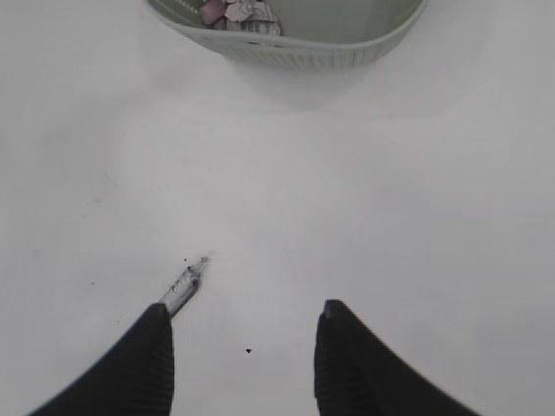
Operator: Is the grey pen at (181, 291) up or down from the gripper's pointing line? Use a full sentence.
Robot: For pointing at the grey pen at (181, 291), the required vertical shift in the gripper's own frame is down.
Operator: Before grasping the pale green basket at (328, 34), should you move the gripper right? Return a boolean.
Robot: true
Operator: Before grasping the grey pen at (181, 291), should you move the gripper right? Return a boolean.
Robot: false
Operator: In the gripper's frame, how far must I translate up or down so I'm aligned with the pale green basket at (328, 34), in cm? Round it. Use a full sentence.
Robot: The up/down offset of the pale green basket at (328, 34) from the tool axis, in the gripper frame, is 5 cm up.
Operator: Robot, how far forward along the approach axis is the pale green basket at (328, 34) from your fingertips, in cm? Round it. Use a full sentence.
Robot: The forward distance from the fingertips along the gripper's pointing direction to the pale green basket at (328, 34) is 23 cm.
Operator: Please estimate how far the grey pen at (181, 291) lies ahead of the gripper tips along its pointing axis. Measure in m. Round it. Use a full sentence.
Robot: Measured along the approach axis, the fingertips are short of the grey pen at (181, 291) by 0.18 m.
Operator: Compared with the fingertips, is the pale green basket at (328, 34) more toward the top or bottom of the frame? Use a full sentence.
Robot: The pale green basket at (328, 34) is nearer the top of the frame than the fingertips.
